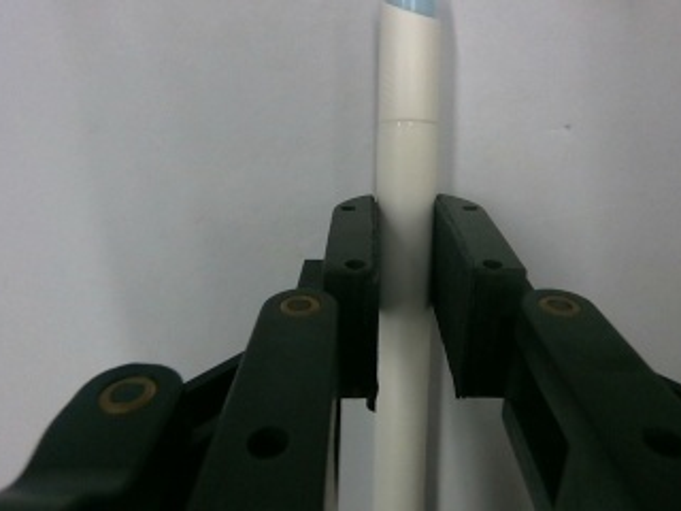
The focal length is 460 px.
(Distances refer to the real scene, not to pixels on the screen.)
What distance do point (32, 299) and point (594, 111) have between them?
15.1 centimetres

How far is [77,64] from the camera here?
12.1cm

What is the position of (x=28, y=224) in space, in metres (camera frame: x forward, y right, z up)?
(0.131, -0.084, 0.008)

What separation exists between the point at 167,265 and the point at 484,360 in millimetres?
84

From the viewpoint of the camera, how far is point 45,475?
1.95 inches

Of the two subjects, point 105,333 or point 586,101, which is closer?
point 586,101

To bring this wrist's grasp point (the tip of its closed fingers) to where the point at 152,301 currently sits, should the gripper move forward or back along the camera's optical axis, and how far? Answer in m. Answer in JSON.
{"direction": "forward", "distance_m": 0.019}

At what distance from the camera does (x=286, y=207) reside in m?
0.12

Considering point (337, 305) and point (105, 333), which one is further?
point (105, 333)

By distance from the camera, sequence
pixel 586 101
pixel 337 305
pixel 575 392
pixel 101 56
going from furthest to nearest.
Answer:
1. pixel 101 56
2. pixel 586 101
3. pixel 337 305
4. pixel 575 392

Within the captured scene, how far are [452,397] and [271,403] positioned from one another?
0.198 feet

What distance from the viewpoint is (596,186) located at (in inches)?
3.86

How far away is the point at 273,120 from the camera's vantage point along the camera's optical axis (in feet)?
0.37

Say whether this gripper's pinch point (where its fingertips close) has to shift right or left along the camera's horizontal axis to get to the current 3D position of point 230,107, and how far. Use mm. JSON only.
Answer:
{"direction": "left", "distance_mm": 39}

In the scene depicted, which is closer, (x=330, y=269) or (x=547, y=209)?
(x=330, y=269)

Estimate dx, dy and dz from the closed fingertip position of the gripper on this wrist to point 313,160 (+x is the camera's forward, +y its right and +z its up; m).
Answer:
(0.004, -0.018, 0.018)

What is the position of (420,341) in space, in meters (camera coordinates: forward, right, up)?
(0.101, 0.018, -0.019)

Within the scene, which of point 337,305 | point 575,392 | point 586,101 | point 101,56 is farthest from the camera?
point 101,56

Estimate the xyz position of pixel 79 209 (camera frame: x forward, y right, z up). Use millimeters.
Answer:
(127, -69, 12)

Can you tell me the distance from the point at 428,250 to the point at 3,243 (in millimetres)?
117

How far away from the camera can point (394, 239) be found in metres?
0.10

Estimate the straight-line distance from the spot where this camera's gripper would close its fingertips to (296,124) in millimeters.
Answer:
35

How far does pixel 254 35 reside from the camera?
11.0cm

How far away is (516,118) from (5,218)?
136mm

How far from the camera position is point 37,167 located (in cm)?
12.8

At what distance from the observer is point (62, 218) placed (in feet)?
0.42

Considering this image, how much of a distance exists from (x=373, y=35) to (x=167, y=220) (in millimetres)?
68
